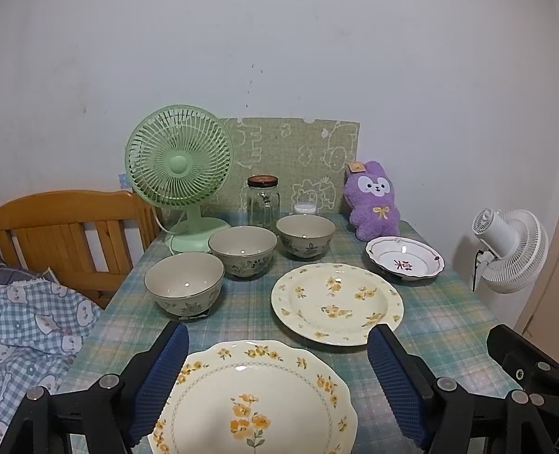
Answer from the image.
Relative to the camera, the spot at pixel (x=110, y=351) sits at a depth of 33 cm.
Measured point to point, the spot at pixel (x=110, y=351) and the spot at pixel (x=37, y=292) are 65 cm apart.
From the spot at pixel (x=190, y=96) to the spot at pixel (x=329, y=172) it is 43 cm.
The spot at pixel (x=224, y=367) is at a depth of 31 cm.
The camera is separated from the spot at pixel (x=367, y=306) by 43 cm.
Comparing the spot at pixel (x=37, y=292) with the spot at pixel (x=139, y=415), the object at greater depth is the spot at pixel (x=37, y=292).
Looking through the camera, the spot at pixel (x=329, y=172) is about 77 cm away.
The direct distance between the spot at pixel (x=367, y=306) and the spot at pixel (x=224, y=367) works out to 25 cm.
